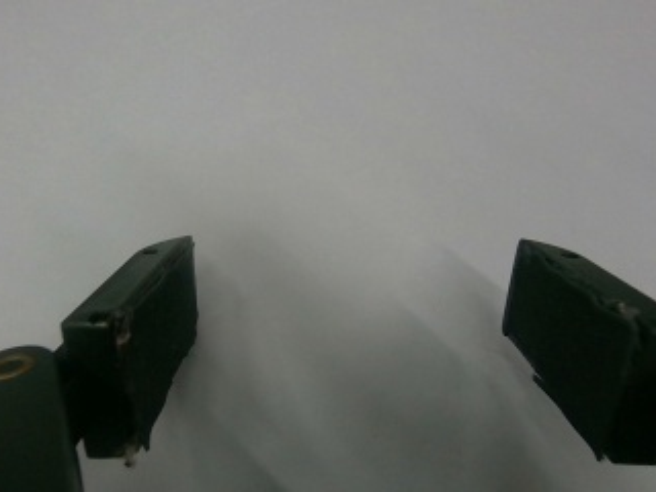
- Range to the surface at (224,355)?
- The surface at (224,355) sits about 0.122 meters away.
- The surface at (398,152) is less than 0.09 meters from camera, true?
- No.
